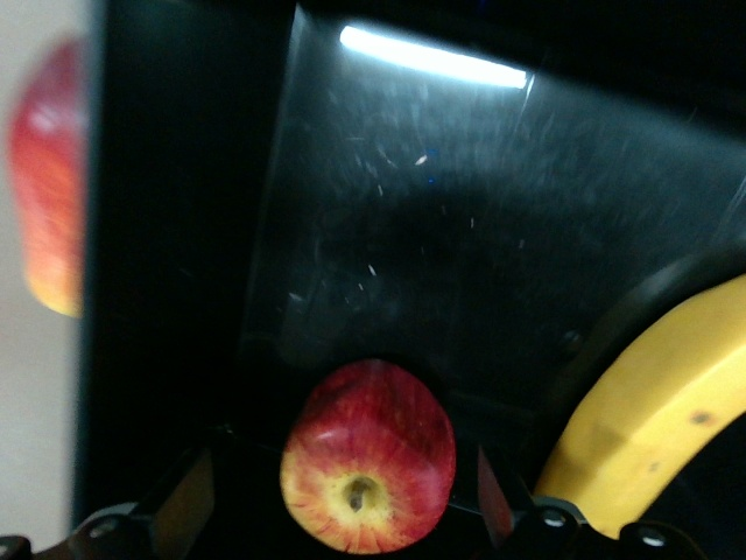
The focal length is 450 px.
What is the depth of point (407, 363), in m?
0.222
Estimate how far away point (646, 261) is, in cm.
19.2
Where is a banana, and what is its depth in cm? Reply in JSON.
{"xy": [671, 391], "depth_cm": 17.0}
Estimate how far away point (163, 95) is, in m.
0.119
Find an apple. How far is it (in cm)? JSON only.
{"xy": [368, 455], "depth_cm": 16.6}
